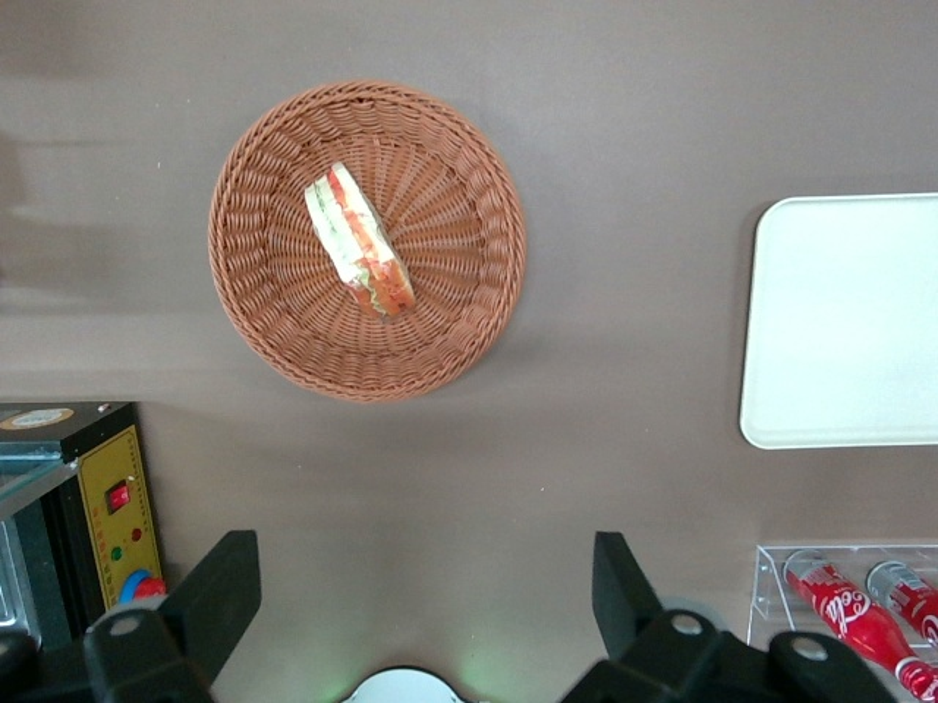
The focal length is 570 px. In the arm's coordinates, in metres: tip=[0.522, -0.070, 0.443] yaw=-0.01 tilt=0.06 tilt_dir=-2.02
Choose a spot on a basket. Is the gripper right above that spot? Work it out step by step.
Basket: at (477, 292)
Going straight down, the gripper lands at: (468, 321)
Error right in the image ≈ 0.009 m
Error up in the image ≈ 0.028 m
Image right, in the arm's axes = (cos(yaw), sin(yaw)) = (cos(-0.01), sin(-0.01)) = (1.000, -0.010)
Image up, in the arm's axes = (-sin(yaw), cos(yaw)) = (0.010, 1.000)
Move = error right * image right + error up * image up = 0.009 * (1.000, -0.010) + 0.028 * (0.010, 1.000) = (0.009, 0.028) m
Goal = tip + move = (0.522, -0.070) + (0.009, 0.028) = (0.531, -0.042) m
Length of the move = sqrt(0.009^2 + 0.028^2) = 0.029 m
Lined up (within 0.02 m)? 0.029 >= 0.02, so no
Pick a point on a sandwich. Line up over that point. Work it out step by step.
Sandwich: at (359, 242)
Going straight down, the gripper lands at: (468, 321)
Error right in the image ≈ -0.087 m
Error up in the image ≈ 0.080 m
Image right, in the arm's axes = (cos(yaw), sin(yaw)) = (cos(-0.01), sin(-0.01)) = (1.000, -0.010)
Image up, in the arm's axes = (-sin(yaw), cos(yaw)) = (0.010, 1.000)
Move = error right * image right + error up * image up = -0.087 * (1.000, -0.010) + 0.080 * (0.010, 1.000) = (-0.086, 0.081) m
Goal = tip + move = (0.522, -0.070) + (-0.086, 0.081) = (0.436, 0.011) m
Length of the move = sqrt((-0.086)^2 + 0.081^2) = 0.118 m
Lined up before moving (within 0.02 m)? 0.118 >= 0.02, so no
